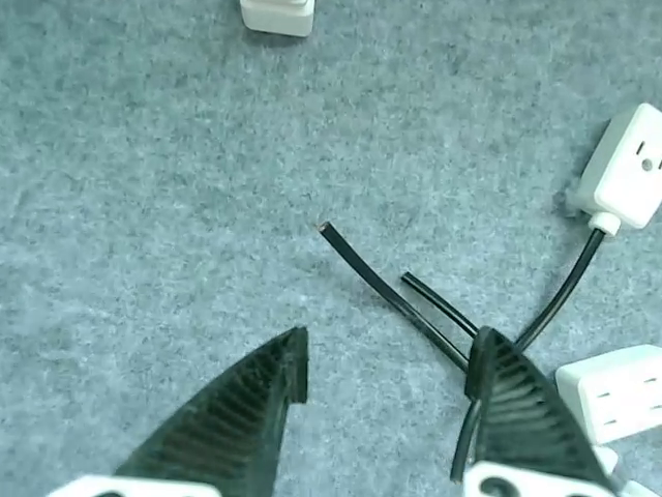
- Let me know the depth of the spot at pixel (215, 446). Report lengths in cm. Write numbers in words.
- eight centimetres
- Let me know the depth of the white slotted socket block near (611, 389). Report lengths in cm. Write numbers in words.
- twenty centimetres
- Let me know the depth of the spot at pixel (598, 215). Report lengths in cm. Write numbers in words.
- twenty centimetres
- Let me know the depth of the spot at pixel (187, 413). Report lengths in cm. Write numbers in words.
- nine centimetres
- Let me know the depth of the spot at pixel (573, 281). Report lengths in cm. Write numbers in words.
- twenty-one centimetres
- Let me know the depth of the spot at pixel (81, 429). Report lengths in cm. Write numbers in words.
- nineteen centimetres
